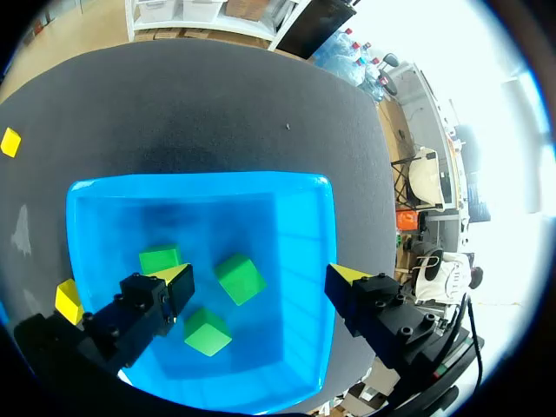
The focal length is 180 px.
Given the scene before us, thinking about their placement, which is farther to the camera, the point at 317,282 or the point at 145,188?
the point at 317,282

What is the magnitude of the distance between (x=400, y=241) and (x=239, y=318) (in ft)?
6.58

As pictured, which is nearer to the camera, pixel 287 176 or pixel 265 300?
pixel 287 176

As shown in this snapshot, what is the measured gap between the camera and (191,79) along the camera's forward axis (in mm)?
157

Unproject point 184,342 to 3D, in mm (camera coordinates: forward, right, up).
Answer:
(130, -81, -140)

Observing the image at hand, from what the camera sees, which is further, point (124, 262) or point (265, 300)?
point (265, 300)

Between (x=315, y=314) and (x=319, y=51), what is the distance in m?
1.71

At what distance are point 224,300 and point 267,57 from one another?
0.975ft

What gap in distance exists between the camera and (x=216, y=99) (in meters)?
0.17

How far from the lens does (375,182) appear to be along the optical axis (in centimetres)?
25.1

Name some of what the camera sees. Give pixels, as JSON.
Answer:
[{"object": "yellow block", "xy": [69, 300]}]

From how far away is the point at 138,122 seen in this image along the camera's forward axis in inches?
5.31

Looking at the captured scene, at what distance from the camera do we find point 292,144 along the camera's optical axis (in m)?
0.20

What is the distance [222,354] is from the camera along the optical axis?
14.2 cm

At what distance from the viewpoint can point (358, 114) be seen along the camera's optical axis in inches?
9.97

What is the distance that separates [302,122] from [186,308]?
0.24 m

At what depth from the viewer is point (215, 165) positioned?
0.16 meters

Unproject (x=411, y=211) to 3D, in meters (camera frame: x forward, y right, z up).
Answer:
(1.316, 1.348, -0.083)
